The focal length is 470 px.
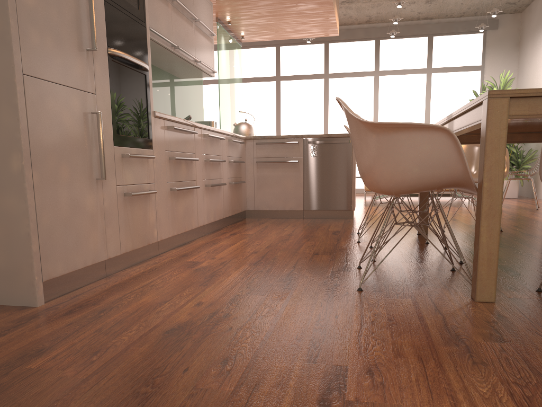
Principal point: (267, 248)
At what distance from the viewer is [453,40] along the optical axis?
9.13 meters

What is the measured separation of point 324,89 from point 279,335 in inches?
357

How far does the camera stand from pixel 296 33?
7242 millimetres

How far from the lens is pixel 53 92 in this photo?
1.94m

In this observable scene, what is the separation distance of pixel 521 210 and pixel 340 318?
5.03 m

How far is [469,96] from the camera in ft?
30.3

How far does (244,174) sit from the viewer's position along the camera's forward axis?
5.10 meters

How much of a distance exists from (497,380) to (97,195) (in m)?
1.88

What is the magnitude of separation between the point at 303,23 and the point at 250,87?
135 inches

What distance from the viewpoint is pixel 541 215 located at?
516 centimetres

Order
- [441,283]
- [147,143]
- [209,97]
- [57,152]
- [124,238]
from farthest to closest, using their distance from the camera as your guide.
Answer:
[209,97] → [147,143] → [124,238] → [441,283] → [57,152]

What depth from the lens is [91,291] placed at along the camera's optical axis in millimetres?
2117

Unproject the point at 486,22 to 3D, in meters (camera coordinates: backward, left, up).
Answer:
(-8.94, -4.18, 4.33)

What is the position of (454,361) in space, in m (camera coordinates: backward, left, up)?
(-1.30, -0.52, -0.31)

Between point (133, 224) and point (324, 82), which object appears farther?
point (324, 82)

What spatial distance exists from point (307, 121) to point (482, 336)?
8964 millimetres

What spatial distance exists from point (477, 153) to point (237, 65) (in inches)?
180

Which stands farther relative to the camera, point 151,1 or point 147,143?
point 151,1

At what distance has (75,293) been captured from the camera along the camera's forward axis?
2.08m

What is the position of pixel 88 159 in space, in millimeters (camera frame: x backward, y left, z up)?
(-2196, 843, 419)

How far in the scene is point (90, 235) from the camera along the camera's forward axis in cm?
223

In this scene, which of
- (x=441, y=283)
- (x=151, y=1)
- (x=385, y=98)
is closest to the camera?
(x=441, y=283)

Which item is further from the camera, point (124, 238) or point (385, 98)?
point (385, 98)
